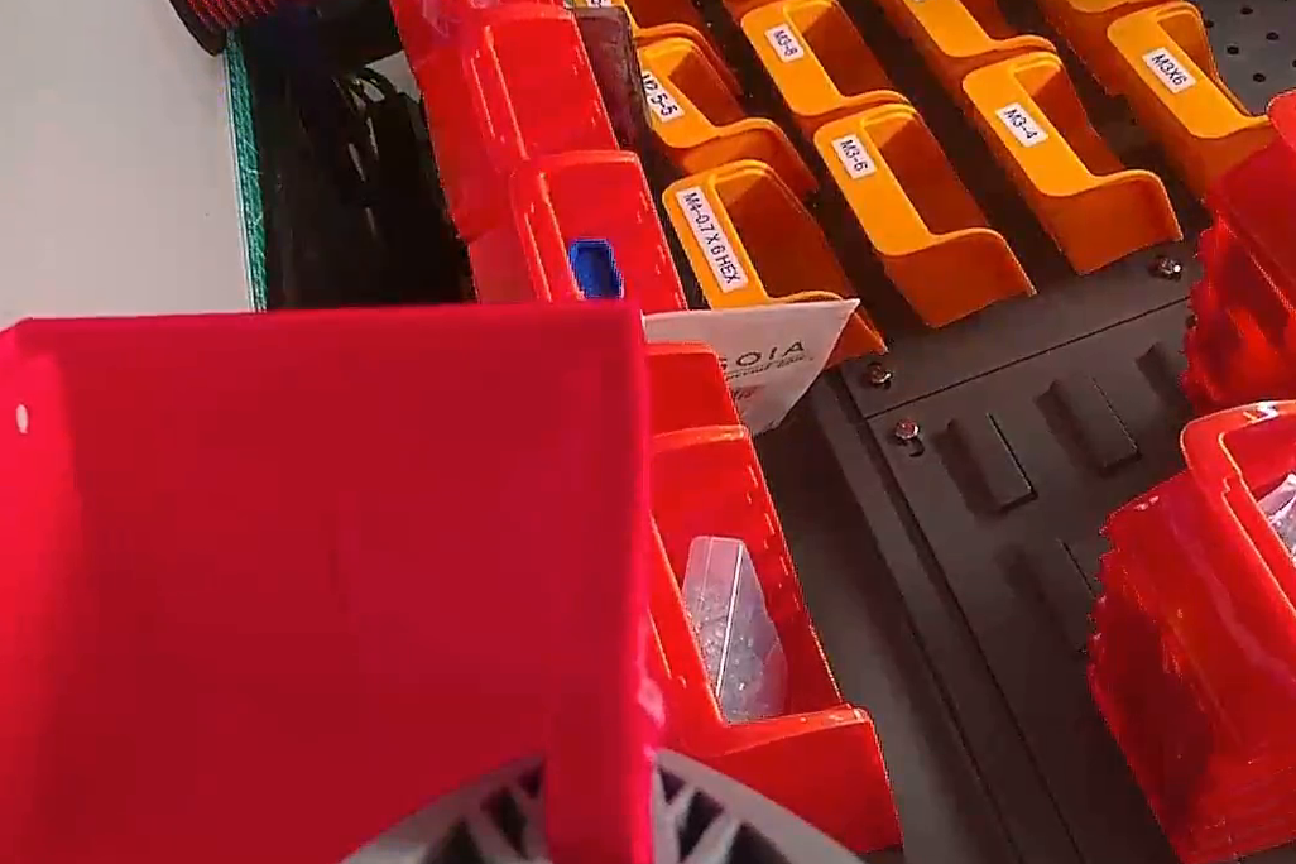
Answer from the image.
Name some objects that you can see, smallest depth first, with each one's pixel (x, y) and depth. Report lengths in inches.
1. clear plastic bag: [742, 648], 15.4 in
2. orange plastic bin: [935, 243], 20.6 in
3. orange plastic bin: [1099, 211], 21.1 in
4. orange plastic bin: [695, 109], 23.5 in

